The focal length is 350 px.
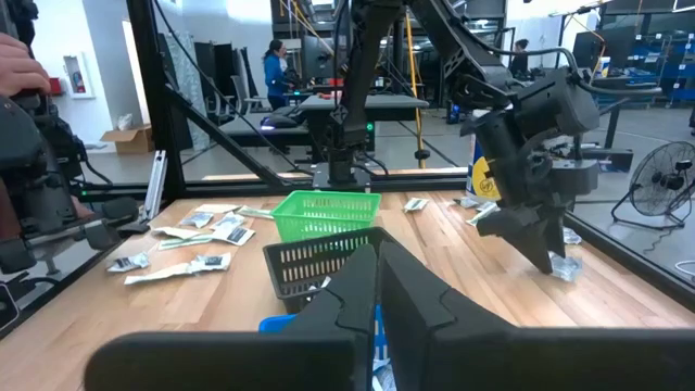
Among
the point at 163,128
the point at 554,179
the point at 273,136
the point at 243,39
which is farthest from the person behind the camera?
the point at 243,39

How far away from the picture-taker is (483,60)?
46.4 cm

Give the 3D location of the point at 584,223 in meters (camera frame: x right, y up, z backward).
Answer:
(0.371, -0.041, -0.543)

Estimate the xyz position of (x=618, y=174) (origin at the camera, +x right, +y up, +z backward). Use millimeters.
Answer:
(2228, 185, -2850)

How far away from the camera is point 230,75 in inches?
148.54

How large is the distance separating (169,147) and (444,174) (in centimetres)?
60.7

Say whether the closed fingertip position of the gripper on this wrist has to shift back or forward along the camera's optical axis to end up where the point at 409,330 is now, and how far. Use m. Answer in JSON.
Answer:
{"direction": "back", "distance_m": 0.039}

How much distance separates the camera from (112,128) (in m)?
3.85

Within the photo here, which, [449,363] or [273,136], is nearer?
[449,363]

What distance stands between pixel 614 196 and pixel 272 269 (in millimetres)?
2789

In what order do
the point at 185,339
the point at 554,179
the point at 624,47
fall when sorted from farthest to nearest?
the point at 624,47
the point at 554,179
the point at 185,339

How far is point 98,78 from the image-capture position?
12.054 ft

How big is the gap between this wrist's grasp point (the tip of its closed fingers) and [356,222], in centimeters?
39.0

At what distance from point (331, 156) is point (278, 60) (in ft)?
9.86

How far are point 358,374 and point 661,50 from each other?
5220mm

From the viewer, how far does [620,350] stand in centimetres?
3.5

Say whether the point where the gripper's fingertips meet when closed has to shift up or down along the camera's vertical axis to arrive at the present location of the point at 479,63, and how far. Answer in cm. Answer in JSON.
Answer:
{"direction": "up", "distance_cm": 19.2}

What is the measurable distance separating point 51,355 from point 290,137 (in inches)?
32.88

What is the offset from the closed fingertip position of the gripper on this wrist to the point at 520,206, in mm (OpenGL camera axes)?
(200, 6, -313)

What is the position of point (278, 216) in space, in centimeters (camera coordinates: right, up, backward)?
(-10.0, -2.9, -51.8)

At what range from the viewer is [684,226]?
198.8 centimetres

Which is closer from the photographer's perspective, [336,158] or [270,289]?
[270,289]

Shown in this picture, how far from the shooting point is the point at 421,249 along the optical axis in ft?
1.72

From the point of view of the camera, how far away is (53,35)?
3.48 meters

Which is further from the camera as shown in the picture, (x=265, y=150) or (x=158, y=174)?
(x=265, y=150)

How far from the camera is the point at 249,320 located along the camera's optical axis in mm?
378

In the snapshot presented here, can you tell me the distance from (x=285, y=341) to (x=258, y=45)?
4310 mm
